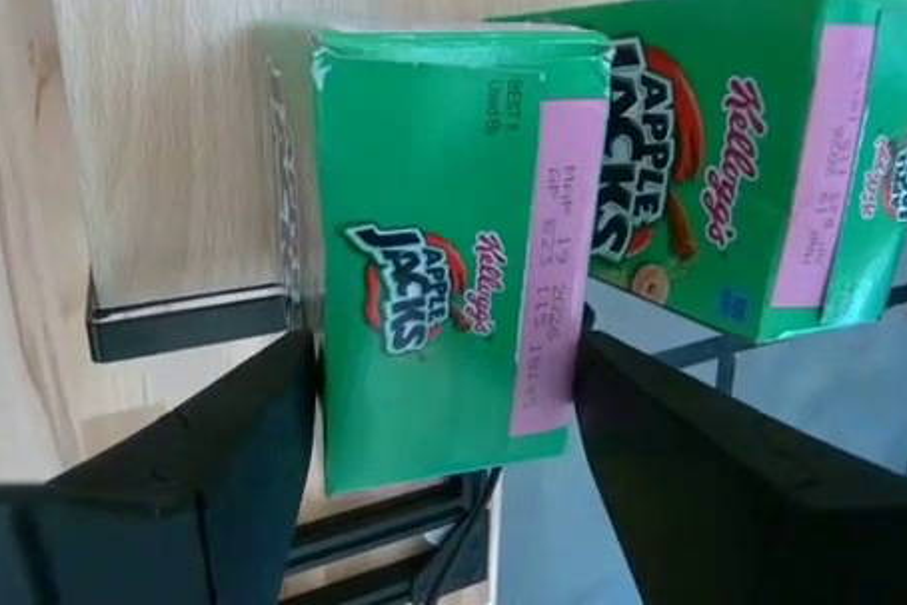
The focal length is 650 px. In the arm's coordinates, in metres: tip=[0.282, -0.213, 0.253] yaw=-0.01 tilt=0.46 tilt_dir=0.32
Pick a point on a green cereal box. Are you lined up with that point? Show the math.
Green cereal box: at (440, 246)
Going straight down, the gripper lands at: (450, 359)
Offset right in the picture ≈ -0.009 m
Offset up in the picture ≈ 0.022 m
Picture right, in the arm's axes = (cos(yaw), sin(yaw)) = (cos(-0.01), sin(-0.01)) = (1.000, -0.010)
Picture up, in the arm's axes = (-sin(yaw), cos(yaw)) = (0.010, 1.000)
Move = offset right × picture right + offset up × picture up = -0.009 × (1.000, -0.010) + 0.022 × (0.010, 1.000) = (-0.009, 0.022) m
Goal = tip + move = (0.282, -0.213) + (-0.009, 0.022) = (0.273, -0.191) m
Distance to move = √((-0.009)² + 0.022²) = 0.024 m
Lined up (within 0.02 m)? 0.024 ≥ 0.02, so no
